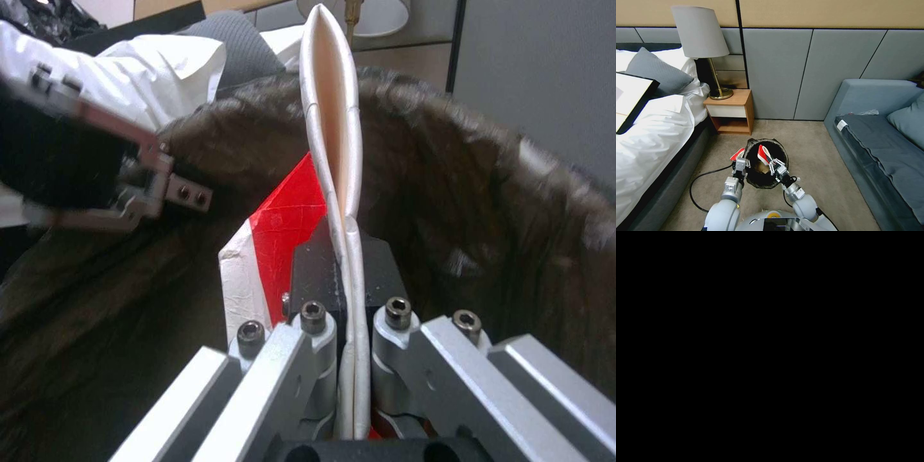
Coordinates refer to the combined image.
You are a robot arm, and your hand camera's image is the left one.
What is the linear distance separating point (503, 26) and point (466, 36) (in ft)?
0.261

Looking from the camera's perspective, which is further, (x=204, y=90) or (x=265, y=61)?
(x=265, y=61)

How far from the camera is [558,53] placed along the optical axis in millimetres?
653

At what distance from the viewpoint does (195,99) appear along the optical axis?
1.805ft

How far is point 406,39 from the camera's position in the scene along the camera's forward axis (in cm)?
85.8

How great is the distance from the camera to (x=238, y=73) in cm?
73.3

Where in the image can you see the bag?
[488, 212]

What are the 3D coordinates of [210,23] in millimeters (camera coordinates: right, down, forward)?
(-214, -345, 683)

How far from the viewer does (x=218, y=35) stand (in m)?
0.687

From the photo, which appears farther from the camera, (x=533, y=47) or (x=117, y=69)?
(x=533, y=47)

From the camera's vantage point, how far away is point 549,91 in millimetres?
666

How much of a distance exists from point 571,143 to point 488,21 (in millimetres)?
279

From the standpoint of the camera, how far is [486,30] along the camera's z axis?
0.738 meters

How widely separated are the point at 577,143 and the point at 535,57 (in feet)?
0.546

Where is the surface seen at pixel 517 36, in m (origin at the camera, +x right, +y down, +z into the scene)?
(0.474, -0.334, 0.698)

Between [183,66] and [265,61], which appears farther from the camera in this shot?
[265,61]

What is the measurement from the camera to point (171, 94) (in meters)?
0.527

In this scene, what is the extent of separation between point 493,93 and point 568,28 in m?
0.155
